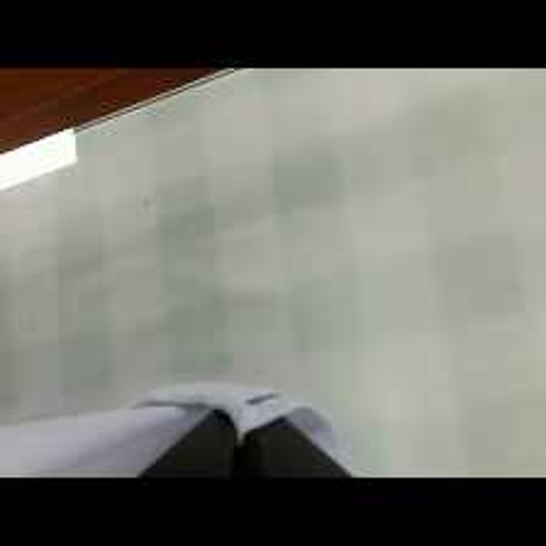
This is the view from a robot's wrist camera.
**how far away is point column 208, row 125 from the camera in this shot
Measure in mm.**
347 mm, roughly.

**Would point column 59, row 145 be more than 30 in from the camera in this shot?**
Nope.

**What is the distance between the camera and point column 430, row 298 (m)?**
About 0.29 m.

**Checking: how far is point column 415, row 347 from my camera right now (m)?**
The camera is 0.29 m from point column 415, row 347.

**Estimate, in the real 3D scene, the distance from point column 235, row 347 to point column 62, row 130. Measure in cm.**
About 20 cm, straight-line.

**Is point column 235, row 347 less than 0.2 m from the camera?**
Nope.

